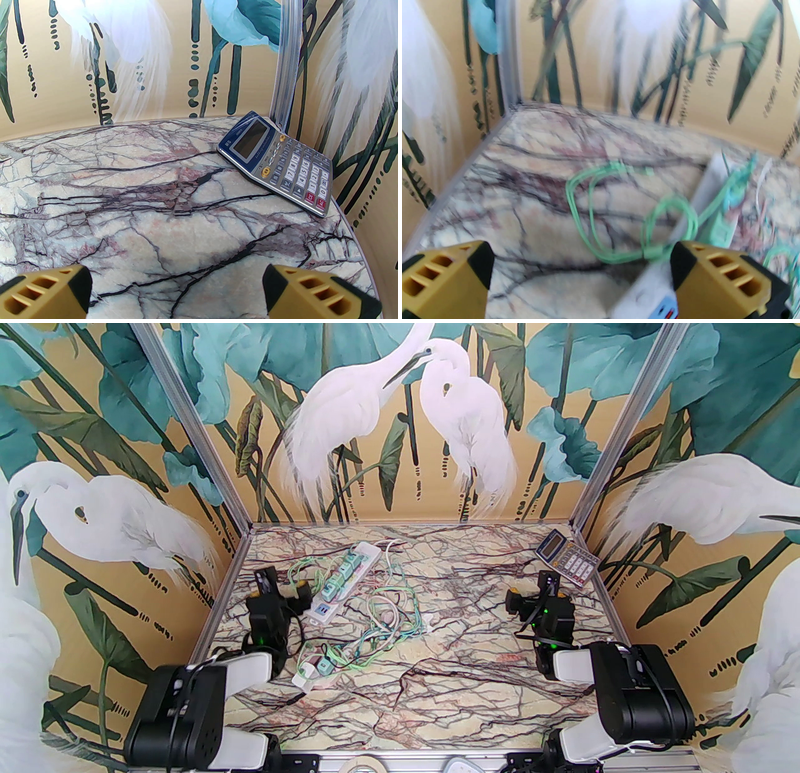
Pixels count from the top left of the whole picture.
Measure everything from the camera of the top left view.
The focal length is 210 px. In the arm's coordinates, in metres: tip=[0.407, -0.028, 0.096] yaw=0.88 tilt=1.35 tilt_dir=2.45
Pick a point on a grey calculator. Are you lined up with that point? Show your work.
Grey calculator: pixel (280, 165)
Where the gripper would land if lowered straight down: (183, 302)
Gap right in the picture ~ 0.137 m
Gap up in the picture ~ 0.162 m
Picture right, in the arm's axes = (cos(yaw), sin(yaw)) = (cos(0.88), sin(0.88)) = (0.637, 0.771)
Picture up, in the arm's axes = (-sin(yaw), cos(yaw)) = (-0.771, 0.637)
Move = gap right * picture right + gap up * picture up = 0.137 * (0.637, 0.771) + 0.162 * (-0.771, 0.637) = (-0.038, 0.209) m
New position = tip + move = (0.407, -0.028) + (-0.038, 0.209) = (0.369, 0.181) m
Distance to move = sqrt((-0.038)**2 + 0.209**2) = 0.212 m
Lined up (within 0.02 m)? 0.212 >= 0.02, so no
